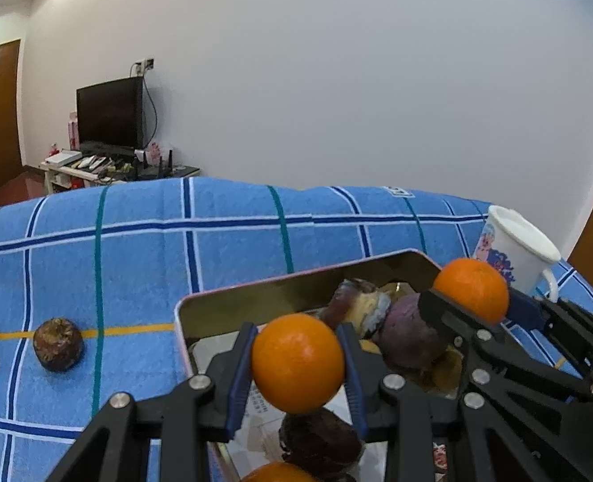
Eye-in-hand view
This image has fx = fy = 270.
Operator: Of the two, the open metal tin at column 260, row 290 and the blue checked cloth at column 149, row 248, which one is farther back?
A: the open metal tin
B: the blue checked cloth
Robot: B
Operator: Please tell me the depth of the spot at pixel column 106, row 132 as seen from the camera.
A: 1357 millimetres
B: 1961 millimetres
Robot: A
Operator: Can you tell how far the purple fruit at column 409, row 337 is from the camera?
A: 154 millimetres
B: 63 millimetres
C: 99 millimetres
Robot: A
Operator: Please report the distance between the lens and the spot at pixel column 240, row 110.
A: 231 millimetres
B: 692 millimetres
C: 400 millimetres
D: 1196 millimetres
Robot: D
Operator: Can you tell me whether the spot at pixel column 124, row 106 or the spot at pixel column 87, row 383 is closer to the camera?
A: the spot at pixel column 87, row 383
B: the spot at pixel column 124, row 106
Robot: A
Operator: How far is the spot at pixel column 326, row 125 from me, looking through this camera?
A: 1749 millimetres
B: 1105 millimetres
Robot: B
